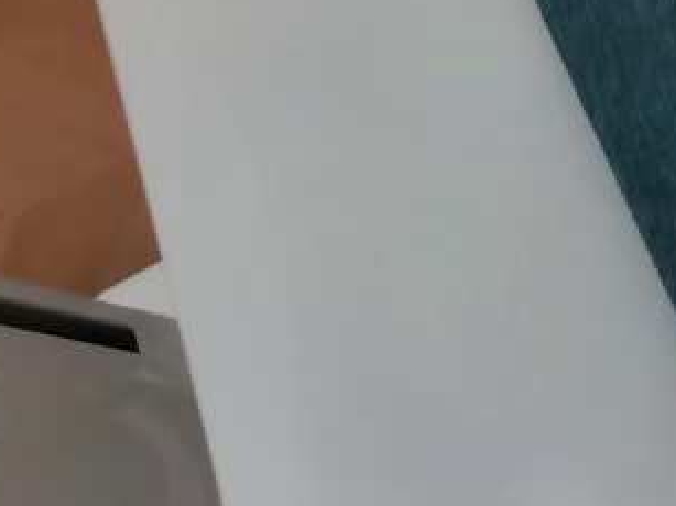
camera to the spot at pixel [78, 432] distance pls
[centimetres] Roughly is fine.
63 cm.
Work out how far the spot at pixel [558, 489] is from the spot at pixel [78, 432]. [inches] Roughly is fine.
That's roughly 17 in.
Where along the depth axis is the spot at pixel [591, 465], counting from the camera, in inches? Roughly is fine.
It's 9 in away.
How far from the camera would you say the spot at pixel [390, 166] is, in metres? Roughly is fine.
Roughly 0.25 m.
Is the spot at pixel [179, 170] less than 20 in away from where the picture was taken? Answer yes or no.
yes
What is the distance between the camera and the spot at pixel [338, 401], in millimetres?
That's 249 mm.
